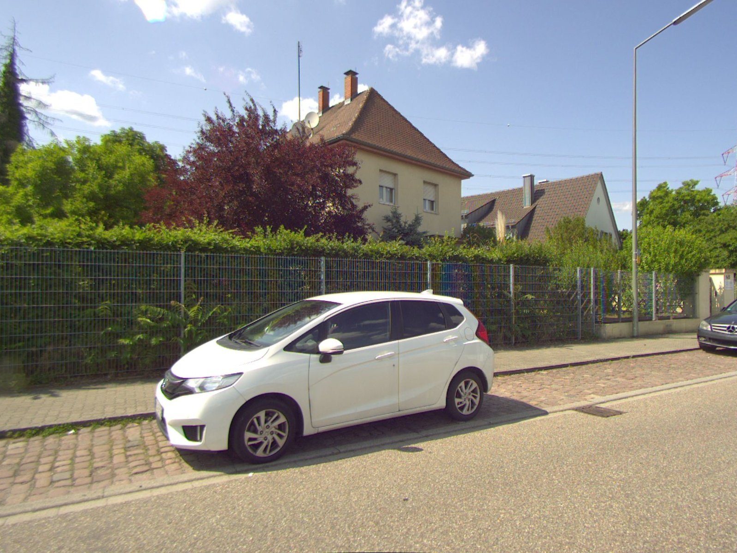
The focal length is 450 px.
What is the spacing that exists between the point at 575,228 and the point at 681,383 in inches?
460

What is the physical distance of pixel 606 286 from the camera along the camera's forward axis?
43.7 feet

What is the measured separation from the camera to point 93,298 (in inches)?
310

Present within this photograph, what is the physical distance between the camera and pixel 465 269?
1184 centimetres

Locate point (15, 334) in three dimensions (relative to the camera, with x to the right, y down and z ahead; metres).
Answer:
(-5.21, 0.82, 6.83)

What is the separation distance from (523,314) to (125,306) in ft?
29.1

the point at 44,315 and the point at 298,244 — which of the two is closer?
the point at 44,315

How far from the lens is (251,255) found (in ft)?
28.3

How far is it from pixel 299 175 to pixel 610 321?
32.7 ft

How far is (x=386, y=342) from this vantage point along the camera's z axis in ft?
16.1

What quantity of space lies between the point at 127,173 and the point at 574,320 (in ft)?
63.2

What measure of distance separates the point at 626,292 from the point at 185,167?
15378mm

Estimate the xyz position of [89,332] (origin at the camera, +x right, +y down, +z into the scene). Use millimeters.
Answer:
(-4358, 831, 7185)

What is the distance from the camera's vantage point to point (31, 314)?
7121 millimetres

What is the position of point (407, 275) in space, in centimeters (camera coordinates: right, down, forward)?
(87, -3, 1013)

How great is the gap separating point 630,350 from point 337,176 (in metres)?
9.23

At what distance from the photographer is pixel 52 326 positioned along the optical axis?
7.12 metres

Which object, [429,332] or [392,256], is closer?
[429,332]

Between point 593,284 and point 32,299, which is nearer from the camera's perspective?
point 32,299

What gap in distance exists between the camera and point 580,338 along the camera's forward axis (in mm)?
11872

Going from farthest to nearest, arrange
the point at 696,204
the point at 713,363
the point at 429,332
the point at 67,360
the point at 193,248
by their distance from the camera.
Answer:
the point at 696,204 → the point at 713,363 → the point at 193,248 → the point at 67,360 → the point at 429,332

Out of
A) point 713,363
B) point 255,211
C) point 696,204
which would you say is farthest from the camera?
point 696,204

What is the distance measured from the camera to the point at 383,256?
32.5 feet
